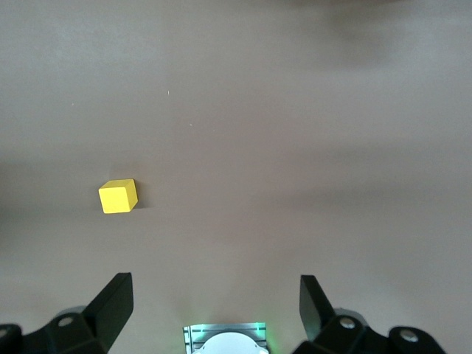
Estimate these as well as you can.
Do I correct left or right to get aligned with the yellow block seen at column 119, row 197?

left

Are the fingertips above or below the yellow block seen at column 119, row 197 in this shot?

below

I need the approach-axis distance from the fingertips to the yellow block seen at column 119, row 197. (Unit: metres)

0.342

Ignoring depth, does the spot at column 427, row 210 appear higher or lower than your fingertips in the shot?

higher

